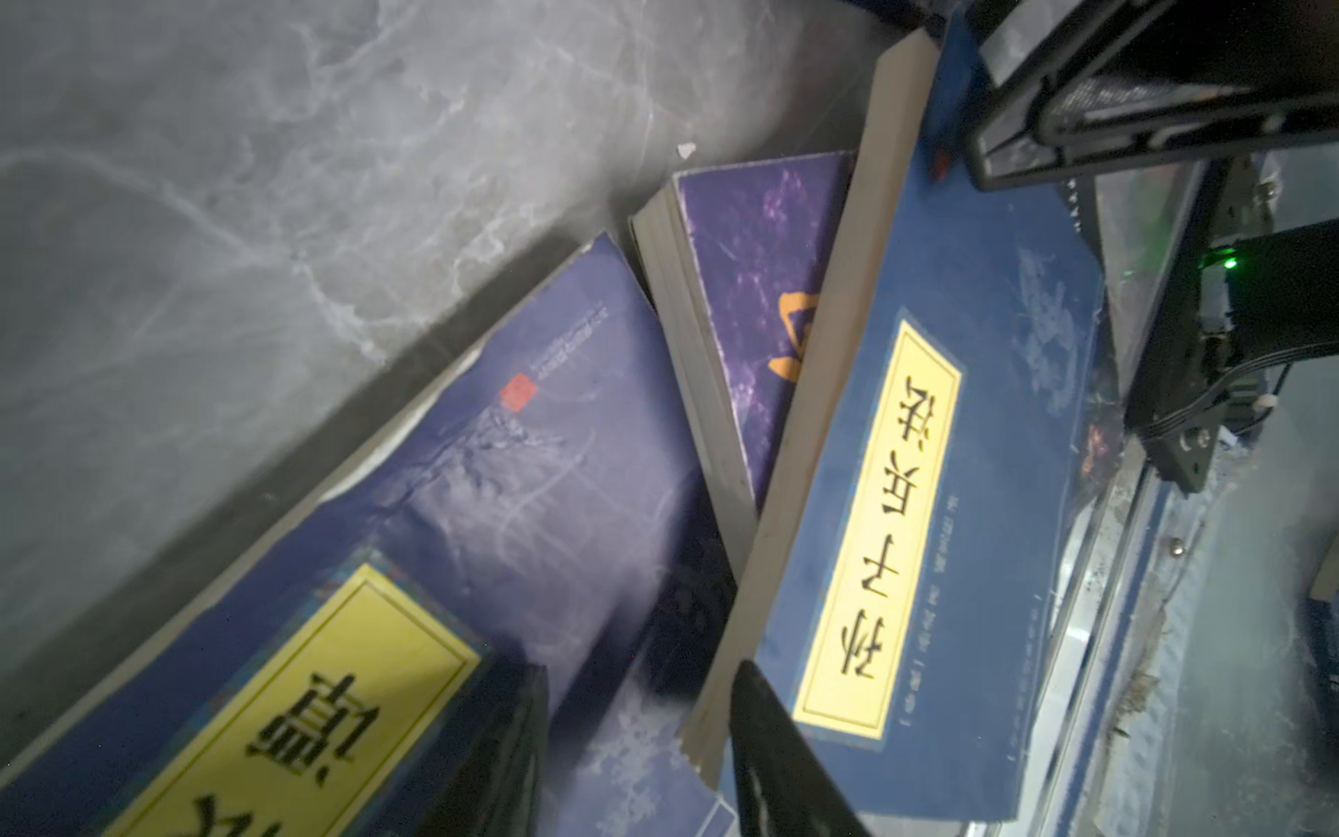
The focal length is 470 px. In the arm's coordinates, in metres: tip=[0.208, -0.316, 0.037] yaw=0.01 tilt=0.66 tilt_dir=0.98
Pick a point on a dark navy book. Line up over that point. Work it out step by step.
Dark navy book: at (509, 536)
Going straight down, the gripper lands at: (609, 659)
Error right in the picture: about -0.024 m
Error up in the picture: about 0.029 m
Picture right, in the arm's axes = (cos(yaw), sin(yaw)) = (cos(0.01), sin(0.01)) = (1.000, 0.010)
Picture up, in the arm's axes = (-sin(yaw), cos(yaw)) = (-0.010, 1.000)
Move = error right * picture right + error up * picture up = -0.024 * (1.000, 0.010) + 0.029 * (-0.010, 1.000) = (-0.024, 0.029) m
Goal = tip + move = (0.208, -0.316) + (-0.024, 0.029) = (0.184, -0.287) m
Distance to move = sqrt((-0.024)^2 + 0.029^2) = 0.038 m
Lined up already (within 0.02 m)? 0.038 >= 0.02, so no
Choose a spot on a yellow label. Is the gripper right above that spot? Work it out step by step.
Yellow label: at (290, 759)
Going straight down, the gripper lands at: (609, 659)
Error right in the picture: about -0.060 m
Error up in the picture: about -0.003 m
Picture right, in the arm's axes = (cos(yaw), sin(yaw)) = (cos(0.01), sin(0.01)) = (1.000, 0.010)
Picture up, in the arm's axes = (-sin(yaw), cos(yaw)) = (-0.010, 1.000)
Move = error right * picture right + error up * picture up = -0.060 * (1.000, 0.010) + (-0.003) * (-0.010, 1.000) = (-0.060, -0.004) m
Goal = tip + move = (0.208, -0.316) + (-0.060, -0.004) = (0.148, -0.320) m
Distance to move = sqrt((-0.060)^2 + (-0.004)^2) = 0.060 m
Lined up (within 0.02 m)? 0.060 >= 0.02, so no
